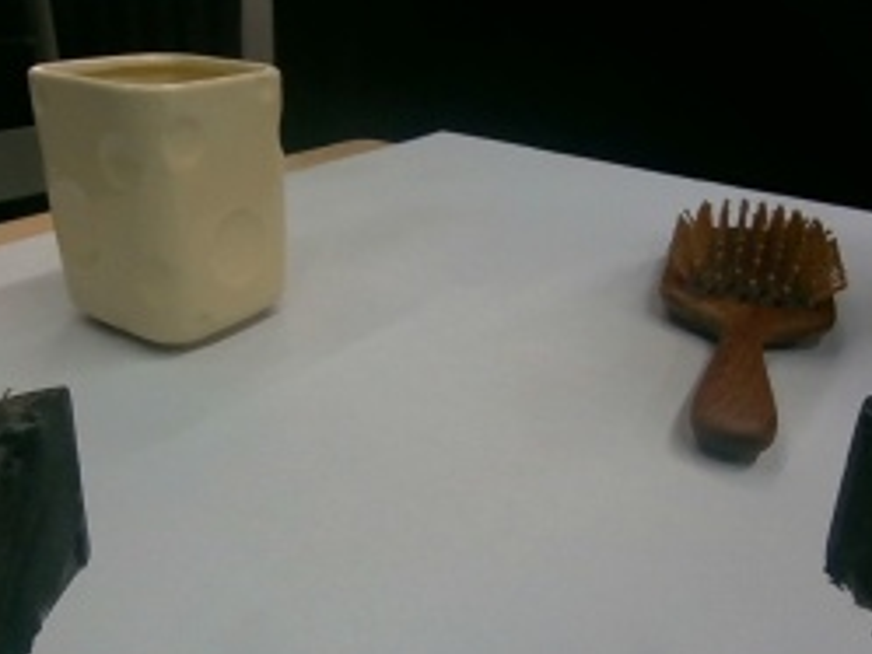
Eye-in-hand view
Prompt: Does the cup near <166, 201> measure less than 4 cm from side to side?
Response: No

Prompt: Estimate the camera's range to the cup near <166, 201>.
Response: It's about 29.4 cm away.

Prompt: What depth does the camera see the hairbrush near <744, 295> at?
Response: Depth: 36.9 cm.

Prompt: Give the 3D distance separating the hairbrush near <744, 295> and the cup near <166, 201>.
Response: Around 27.1 cm, point to point.

